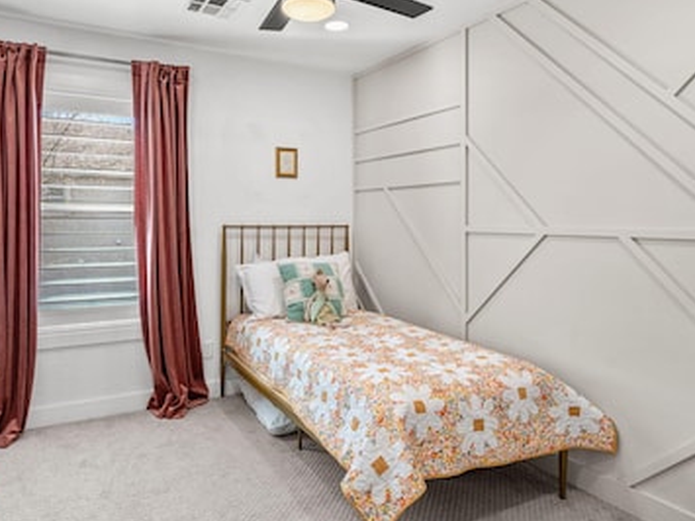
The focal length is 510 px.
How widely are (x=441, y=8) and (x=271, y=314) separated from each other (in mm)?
2316

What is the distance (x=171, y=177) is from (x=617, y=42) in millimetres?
2792

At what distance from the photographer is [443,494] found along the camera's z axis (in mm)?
2681

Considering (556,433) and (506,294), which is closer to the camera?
(556,433)

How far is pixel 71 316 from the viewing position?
3405 millimetres

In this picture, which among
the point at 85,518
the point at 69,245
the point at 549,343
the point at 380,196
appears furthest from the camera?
the point at 380,196

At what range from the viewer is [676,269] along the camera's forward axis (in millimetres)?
2304

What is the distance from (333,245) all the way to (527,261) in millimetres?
1859

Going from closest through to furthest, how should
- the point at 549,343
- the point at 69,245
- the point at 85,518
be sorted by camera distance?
the point at 85,518, the point at 549,343, the point at 69,245

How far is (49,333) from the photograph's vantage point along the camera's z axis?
10.8ft

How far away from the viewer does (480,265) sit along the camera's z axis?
3.25 meters

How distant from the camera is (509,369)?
2554mm

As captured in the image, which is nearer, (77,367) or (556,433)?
(556,433)

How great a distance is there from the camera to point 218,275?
12.8 feet

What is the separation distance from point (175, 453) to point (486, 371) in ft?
6.04

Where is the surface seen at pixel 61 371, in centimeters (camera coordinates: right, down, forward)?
(-193, 73, 338)

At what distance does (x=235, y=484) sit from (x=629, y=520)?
187 centimetres

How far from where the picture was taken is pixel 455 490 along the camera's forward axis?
273 cm

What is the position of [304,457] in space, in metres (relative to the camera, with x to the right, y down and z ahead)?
(-0.26, 1.12, 3.02)

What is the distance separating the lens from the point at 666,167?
7.53 ft

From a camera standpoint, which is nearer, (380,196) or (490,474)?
(490,474)

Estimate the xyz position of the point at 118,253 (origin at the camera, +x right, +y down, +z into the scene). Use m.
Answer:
(-1.65, -0.06, 3.56)

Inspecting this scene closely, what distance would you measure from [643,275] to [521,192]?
2.55ft
